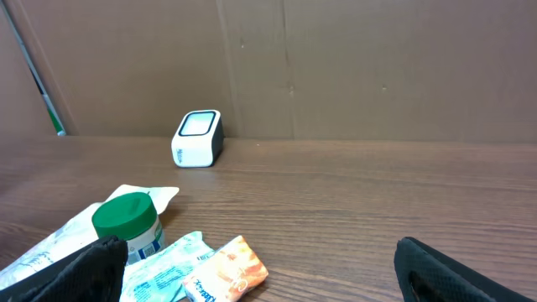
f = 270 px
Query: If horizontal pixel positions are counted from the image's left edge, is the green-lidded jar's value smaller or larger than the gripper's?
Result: Smaller.
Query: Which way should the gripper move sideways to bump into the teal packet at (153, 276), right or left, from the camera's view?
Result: Left.
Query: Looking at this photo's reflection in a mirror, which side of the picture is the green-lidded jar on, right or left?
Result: Right.
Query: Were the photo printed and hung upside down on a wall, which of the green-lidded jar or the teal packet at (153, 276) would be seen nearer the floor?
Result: The green-lidded jar.
